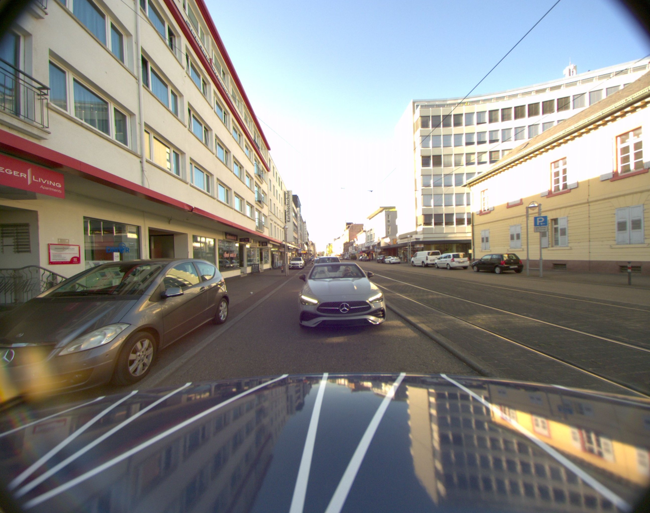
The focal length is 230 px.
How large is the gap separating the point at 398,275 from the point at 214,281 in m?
14.0

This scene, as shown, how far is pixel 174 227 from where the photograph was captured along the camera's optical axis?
10.2 m

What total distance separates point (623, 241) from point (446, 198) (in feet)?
87.0

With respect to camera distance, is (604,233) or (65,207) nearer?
(65,207)

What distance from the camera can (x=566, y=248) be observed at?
15.3m

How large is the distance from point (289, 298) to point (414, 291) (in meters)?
5.36

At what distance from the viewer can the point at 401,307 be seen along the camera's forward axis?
6753 mm

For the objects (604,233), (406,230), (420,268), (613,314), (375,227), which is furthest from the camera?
(375,227)

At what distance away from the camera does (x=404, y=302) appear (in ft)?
24.9

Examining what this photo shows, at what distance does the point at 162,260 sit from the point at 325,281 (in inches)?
393

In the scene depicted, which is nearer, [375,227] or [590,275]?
[590,275]

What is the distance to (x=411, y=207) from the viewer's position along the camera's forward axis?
4063 centimetres

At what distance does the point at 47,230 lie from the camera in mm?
5433

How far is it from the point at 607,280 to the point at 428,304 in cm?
1192

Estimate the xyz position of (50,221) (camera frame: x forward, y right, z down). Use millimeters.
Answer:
(5498, -6647, -900)

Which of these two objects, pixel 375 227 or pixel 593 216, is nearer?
pixel 593 216

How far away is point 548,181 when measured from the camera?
1645 cm

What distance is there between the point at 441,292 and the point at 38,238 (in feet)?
39.3

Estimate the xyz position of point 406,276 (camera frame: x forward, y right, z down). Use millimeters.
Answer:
(16103, 5671, 1241)

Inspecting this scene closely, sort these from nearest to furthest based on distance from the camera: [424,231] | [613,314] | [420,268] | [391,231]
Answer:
[613,314]
[420,268]
[424,231]
[391,231]

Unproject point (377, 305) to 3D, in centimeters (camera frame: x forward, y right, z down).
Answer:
(470, 105, 96)

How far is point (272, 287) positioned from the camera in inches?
511

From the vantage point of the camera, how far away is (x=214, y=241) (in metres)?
14.1
